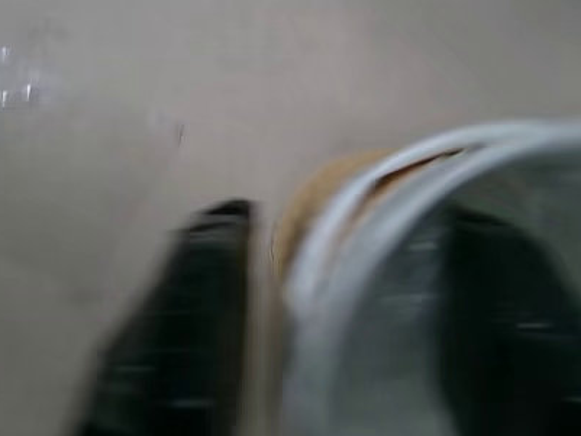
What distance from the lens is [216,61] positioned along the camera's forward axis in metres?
0.13

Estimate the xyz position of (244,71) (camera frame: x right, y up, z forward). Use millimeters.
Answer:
(-11, 35, 133)

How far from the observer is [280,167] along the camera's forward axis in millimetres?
134

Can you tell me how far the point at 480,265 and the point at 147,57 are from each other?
8.6cm

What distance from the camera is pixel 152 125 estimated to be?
0.12 meters

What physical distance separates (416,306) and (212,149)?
64mm

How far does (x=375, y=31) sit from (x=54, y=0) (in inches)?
3.10

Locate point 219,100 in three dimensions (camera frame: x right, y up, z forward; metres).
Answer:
(-0.016, 0.027, 0.130)

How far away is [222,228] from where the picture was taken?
0.08m

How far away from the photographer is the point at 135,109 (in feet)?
0.40

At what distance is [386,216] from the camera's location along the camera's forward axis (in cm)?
8.1

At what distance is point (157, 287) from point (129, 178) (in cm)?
5.4

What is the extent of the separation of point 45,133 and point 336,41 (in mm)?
74

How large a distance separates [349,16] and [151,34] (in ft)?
0.17

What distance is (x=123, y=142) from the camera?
120 mm

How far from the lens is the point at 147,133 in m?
0.12

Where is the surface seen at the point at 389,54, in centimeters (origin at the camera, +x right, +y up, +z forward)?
(2.6, 4.3, 14.7)

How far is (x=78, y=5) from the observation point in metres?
0.12
